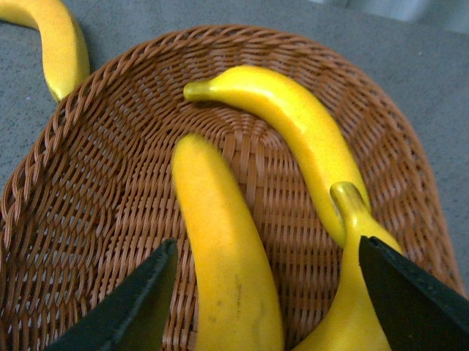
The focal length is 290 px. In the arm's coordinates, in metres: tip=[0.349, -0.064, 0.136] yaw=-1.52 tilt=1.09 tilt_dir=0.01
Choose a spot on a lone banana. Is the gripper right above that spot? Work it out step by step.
Lone banana: at (62, 44)
Going straight down, the gripper lands at: (244, 275)
Error right in the picture ≈ -0.162 m
Error up in the picture ≈ 0.207 m
Picture right, in the arm's axes = (cos(yaw), sin(yaw)) = (cos(-1.52), sin(-1.52)) = (0.051, -0.999)
Picture up, in the arm's axes = (-sin(yaw), cos(yaw)) = (0.999, 0.051)
Move = error right × picture right + error up × picture up = -0.162 × (0.051, -0.999) + 0.207 × (0.999, 0.051) = (0.199, 0.172) m
Target = tip + move = (0.349, -0.064) + (0.199, 0.172) = (0.548, 0.108) m
Length of the move = √(0.199² + 0.172²) = 0.263 m
Lined up (within 0.02 m)? 0.263 ≥ 0.02, so no
